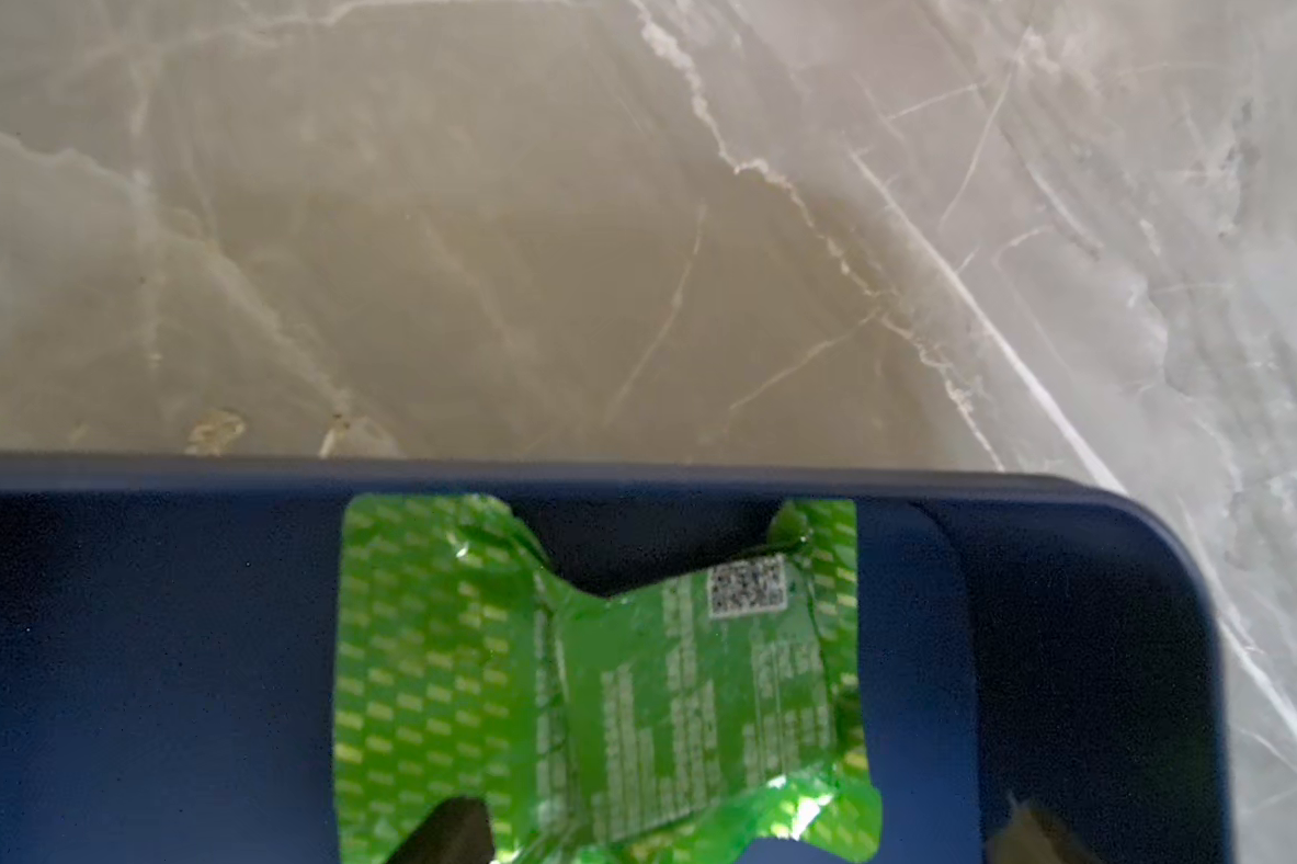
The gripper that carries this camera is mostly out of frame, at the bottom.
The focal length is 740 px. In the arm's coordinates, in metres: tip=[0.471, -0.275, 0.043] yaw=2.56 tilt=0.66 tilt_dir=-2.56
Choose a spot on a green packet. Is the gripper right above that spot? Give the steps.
Green packet: at (646, 724)
Going straight down, the gripper lands at: (693, 795)
Error right in the image ≈ -0.008 m
Error up in the image ≈ 0.010 m
Image right, in the arm's axes = (cos(yaw), sin(yaw)) = (cos(2.56), sin(2.56)) = (-0.836, 0.549)
Image up, in the arm's axes = (-sin(yaw), cos(yaw)) = (-0.549, -0.836)
Move = error right × image right + error up × image up = -0.008 × (-0.836, 0.549) + 0.010 × (-0.549, -0.836) = (0.001, -0.013) m
New position = tip + move = (0.471, -0.275) + (0.001, -0.013) = (0.472, -0.288) m
Length of the move = √(0.001² + (-0.013)²) = 0.013 m
Lined up (within 0.02 m)? 0.013 < 0.02, so yes
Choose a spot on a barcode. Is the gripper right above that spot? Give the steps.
Barcode: at (748, 587)
Going straight down, the gripper lands at: (693, 795)
Error right in the image ≈ 0.008 m
Error up in the image ≈ 0.029 m
Image right, in the arm's axes = (cos(yaw), sin(yaw)) = (cos(2.56), sin(2.56)) = (-0.836, 0.549)
Image up, in the arm's axes = (-sin(yaw), cos(yaw)) = (-0.549, -0.836)
Move = error right × image right + error up × image up = 0.008 × (-0.836, 0.549) + 0.029 × (-0.549, -0.836) = (-0.023, -0.020) m
New position = tip + move = (0.471, -0.275) + (-0.023, -0.020) = (0.448, -0.295) m
Length of the move = √((-0.023)² + (-0.020)²) = 0.030 m
Lined up (within 0.02 m)? 0.030 ≥ 0.02, so no
